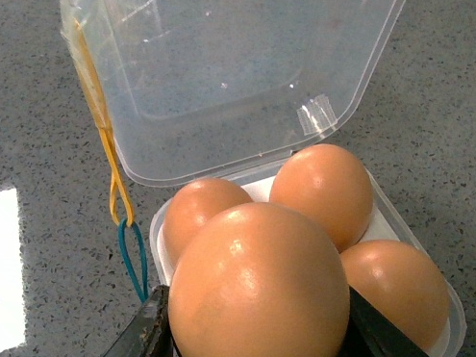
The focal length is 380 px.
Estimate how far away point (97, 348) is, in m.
0.169
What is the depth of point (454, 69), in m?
0.265
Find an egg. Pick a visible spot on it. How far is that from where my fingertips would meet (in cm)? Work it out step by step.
Where the fingertips would meet: pixel (242, 297), depth ≈ 10.0 cm
Egg: pixel (260, 293), depth ≈ 7.4 cm
Forward = object depth - fingertip depth = 7.4 - 10.0 = -2.6 cm
Right of the fingertips ≈ 0.1 cm
Down from the fingertips ≈ -0.7 cm
Straight-line distance = √(forward² + right² + down²) = √((-2.6)² + 0.1² + (-0.7)²) = 2.7 cm
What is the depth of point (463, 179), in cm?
21.1
